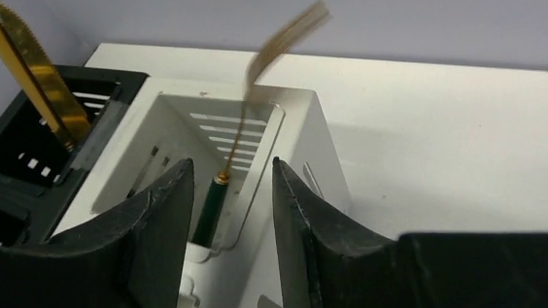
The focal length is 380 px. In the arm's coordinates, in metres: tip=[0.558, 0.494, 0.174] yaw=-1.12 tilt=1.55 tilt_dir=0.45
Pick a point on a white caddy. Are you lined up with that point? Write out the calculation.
White caddy: pixel (319, 127)
Where the gripper would land if lowered vertically: (243, 186)
Offset right in the image ≈ 0.033 m
Offset up in the image ≈ 0.035 m
Image right, in the arm's axes = (cos(yaw), sin(yaw)) = (cos(-1.12), sin(-1.12)) = (0.436, -0.900)
Image up, in the arm's axes = (-sin(yaw), cos(yaw)) = (0.900, 0.436)
Move = offset right * image right + offset up * image up = 0.033 * (0.436, -0.900) + 0.035 * (0.900, 0.436) = (0.046, -0.014) m
Goal = tip + move = (0.558, 0.494) + (0.046, -0.014) = (0.604, 0.480) m
Length of the move = sqrt(0.046^2 + (-0.014)^2) = 0.048 m
Lined up (within 0.02 m)? 0.048 >= 0.02, so no
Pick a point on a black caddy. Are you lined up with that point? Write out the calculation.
Black caddy: pixel (12, 152)
Where the gripper would land if lowered vertically: (243, 186)
Offset right in the image ≈ -0.168 m
Offset up in the image ≈ 0.061 m
Image right, in the arm's axes = (cos(yaw), sin(yaw)) = (cos(-1.12), sin(-1.12)) = (0.436, -0.900)
Image up, in the arm's axes = (-sin(yaw), cos(yaw)) = (0.900, 0.436)
Move = offset right * image right + offset up * image up = -0.168 * (0.436, -0.900) + 0.061 * (0.900, 0.436) = (-0.018, 0.178) m
Goal = tip + move = (0.558, 0.494) + (-0.018, 0.178) = (0.540, 0.672) m
Length of the move = sqrt((-0.018)^2 + 0.178^2) = 0.179 m
Lined up (within 0.02 m)? 0.179 >= 0.02, so no
